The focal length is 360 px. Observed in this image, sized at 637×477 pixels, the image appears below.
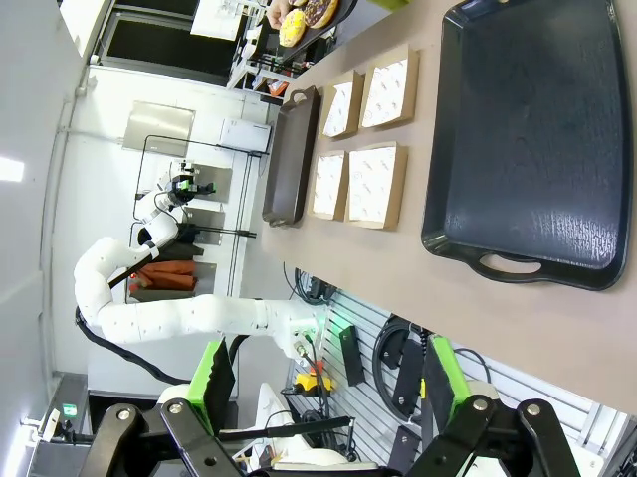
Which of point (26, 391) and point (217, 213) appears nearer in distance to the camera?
point (26, 391)

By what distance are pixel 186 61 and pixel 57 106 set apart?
1672 millimetres

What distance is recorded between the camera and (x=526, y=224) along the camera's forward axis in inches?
14.43

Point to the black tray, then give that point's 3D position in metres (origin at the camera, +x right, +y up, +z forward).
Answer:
[528,139], at (0.247, 0.127, 0.367)

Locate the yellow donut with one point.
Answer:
(294, 26)

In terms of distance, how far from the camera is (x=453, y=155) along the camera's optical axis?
1.563 feet

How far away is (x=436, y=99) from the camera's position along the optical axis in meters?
0.52

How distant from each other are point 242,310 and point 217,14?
275.6cm

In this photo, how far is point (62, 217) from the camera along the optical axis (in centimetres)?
337.8

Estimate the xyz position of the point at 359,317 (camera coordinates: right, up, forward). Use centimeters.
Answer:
(10.4, -18.4, 91.8)

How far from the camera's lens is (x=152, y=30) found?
351.8 cm

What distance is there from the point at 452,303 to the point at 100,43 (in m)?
4.69

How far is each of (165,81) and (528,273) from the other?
4402 millimetres

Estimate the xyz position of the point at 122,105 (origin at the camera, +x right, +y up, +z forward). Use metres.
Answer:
(-2.267, 1.625, 3.530)

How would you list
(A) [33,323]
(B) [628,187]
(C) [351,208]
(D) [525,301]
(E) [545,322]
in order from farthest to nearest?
(A) [33,323], (C) [351,208], (D) [525,301], (E) [545,322], (B) [628,187]

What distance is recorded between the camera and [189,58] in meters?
3.79

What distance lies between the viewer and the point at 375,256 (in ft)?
2.09

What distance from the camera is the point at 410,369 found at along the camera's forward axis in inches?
27.87

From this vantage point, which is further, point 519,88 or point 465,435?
point 519,88
